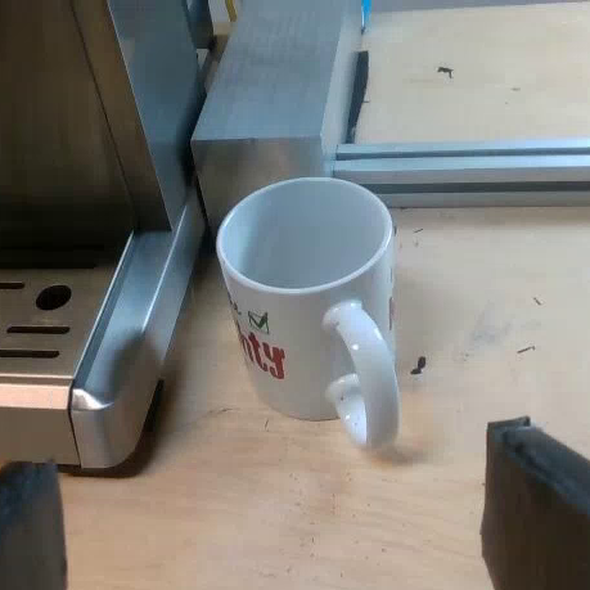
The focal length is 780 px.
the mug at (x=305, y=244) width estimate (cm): 7.7
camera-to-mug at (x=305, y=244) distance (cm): 40.9
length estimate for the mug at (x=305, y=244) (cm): 12.0
